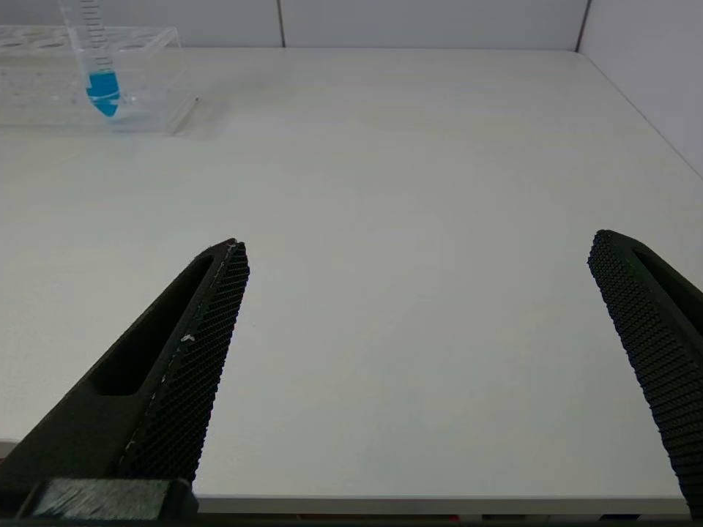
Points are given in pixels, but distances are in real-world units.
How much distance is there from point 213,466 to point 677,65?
54.0cm

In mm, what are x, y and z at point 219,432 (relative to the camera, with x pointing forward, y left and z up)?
(252, 69, -89)

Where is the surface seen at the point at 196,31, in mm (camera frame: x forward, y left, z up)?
(714, 225, 340)

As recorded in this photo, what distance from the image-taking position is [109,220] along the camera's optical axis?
0.40 metres

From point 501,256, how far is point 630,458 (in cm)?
16.0

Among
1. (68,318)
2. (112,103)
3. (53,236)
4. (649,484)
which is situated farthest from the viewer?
(112,103)

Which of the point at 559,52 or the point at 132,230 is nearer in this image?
the point at 132,230

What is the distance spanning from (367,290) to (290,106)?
0.32 m

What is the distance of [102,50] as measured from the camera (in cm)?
47.2

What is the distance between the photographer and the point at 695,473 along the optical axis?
0.249ft

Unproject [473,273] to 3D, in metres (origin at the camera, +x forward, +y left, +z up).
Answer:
(0.335, -0.087, -0.007)

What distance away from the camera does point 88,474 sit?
6.5 cm

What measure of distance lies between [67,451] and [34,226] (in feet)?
1.29

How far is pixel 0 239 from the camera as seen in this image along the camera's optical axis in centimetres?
38.3

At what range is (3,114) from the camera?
53.3 centimetres

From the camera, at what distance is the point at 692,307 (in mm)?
88

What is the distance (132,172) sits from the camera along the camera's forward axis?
456 millimetres

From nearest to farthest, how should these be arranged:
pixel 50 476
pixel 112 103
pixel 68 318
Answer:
pixel 50 476 → pixel 68 318 → pixel 112 103

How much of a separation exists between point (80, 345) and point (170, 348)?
0.842ft

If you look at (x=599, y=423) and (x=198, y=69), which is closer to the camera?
(x=599, y=423)

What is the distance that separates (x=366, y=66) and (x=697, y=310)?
63.0 centimetres

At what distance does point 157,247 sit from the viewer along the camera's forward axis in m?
0.37

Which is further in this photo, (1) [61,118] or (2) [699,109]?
(1) [61,118]
